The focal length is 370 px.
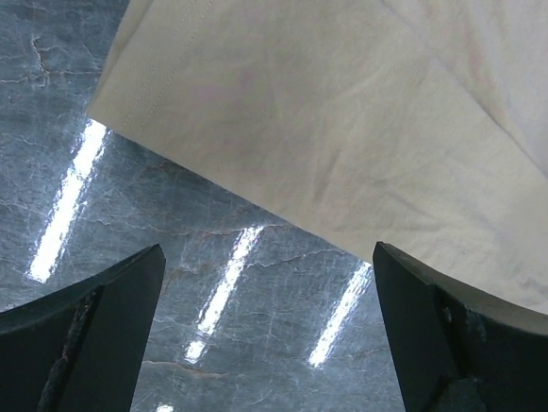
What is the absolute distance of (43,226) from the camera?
0.18 meters

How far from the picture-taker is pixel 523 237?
0.847 ft

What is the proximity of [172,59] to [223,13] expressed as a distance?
33 mm

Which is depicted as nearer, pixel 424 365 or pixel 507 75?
pixel 424 365

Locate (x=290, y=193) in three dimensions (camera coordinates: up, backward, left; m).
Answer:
(0.007, -0.206, -0.009)

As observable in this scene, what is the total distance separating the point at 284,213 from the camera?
0.21 m

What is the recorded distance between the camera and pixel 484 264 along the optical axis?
0.25 m

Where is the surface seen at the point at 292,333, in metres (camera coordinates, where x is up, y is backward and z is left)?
(-0.080, -0.232, -0.012)

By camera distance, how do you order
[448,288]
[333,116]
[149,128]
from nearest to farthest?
1. [448,288]
2. [149,128]
3. [333,116]

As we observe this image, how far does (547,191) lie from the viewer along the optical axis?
0.26m

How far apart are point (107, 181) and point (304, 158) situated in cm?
10.2

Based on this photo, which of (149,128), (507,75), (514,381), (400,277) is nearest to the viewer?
(514,381)

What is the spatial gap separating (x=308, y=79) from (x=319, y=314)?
14.1 cm

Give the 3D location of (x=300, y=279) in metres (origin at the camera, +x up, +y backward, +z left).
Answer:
(-0.044, -0.224, -0.016)

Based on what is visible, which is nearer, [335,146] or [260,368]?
[335,146]

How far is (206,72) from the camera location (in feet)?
0.60

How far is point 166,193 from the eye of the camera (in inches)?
7.57

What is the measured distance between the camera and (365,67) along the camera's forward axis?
0.20 meters

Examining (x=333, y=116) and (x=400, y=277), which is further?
(x=333, y=116)

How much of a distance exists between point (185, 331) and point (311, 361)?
8.6cm

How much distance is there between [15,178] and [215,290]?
115mm

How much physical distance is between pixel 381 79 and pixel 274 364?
183 mm

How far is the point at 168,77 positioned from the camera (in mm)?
178
